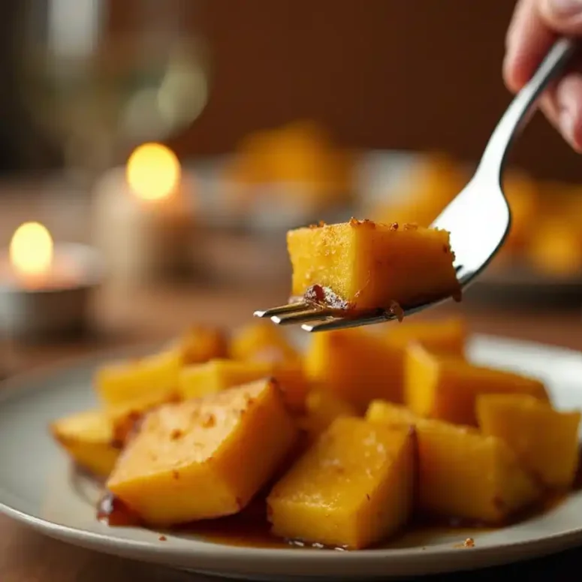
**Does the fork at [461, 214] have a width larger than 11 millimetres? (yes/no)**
yes

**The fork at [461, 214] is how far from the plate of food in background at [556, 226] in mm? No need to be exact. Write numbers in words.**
two hundred sixty millimetres

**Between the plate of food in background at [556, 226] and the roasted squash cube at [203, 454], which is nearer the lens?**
the roasted squash cube

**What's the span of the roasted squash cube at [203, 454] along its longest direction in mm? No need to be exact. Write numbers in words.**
fifty-three millimetres

